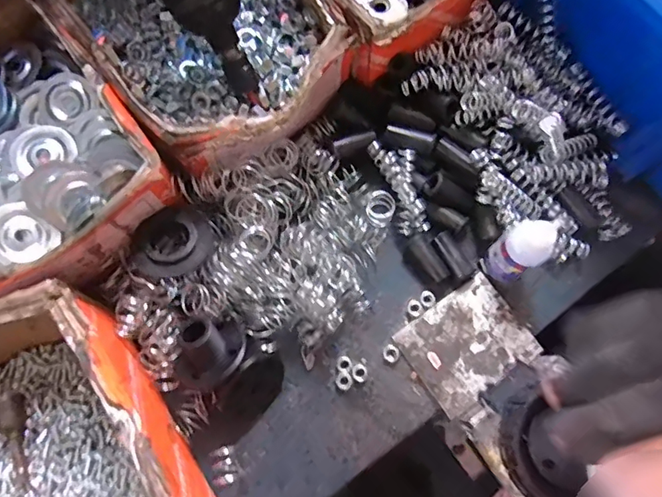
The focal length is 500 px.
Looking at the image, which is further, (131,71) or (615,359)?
(131,71)

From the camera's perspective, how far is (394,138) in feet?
1.10

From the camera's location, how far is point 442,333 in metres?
0.32

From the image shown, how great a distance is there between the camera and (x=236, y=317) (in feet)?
1.00

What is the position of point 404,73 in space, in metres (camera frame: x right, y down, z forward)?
(0.047, -0.113, 0.320)

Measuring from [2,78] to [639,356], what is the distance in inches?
14.12

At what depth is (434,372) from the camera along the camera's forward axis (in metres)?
0.31

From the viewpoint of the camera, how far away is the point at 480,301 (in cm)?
32.3

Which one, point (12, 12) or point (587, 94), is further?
point (587, 94)

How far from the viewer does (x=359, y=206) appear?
1.108 feet

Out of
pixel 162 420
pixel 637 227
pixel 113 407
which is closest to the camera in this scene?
pixel 113 407

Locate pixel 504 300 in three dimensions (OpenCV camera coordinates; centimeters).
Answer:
(11.3, 3.4, 32.4)

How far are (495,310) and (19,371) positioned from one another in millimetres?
290

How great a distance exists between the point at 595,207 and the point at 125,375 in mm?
313

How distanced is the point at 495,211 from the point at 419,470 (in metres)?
0.25

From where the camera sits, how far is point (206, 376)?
27.3 centimetres

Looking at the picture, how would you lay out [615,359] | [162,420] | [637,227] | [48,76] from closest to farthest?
[615,359] < [162,420] < [48,76] < [637,227]

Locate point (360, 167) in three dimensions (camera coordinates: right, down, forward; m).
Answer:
(0.020, -0.054, 0.335)

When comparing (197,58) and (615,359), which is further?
(197,58)

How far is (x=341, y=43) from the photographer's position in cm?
28.8

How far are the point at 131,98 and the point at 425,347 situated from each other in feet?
0.75

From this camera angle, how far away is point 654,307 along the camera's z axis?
192 millimetres

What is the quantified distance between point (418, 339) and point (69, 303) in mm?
201
